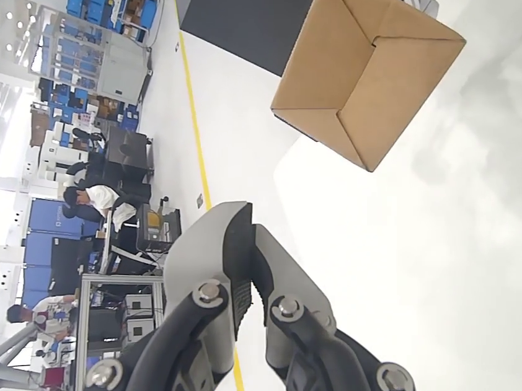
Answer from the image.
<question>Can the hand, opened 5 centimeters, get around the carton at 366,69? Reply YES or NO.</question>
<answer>NO</answer>
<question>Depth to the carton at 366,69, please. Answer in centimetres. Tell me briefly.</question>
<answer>17 centimeters from the camera.</answer>
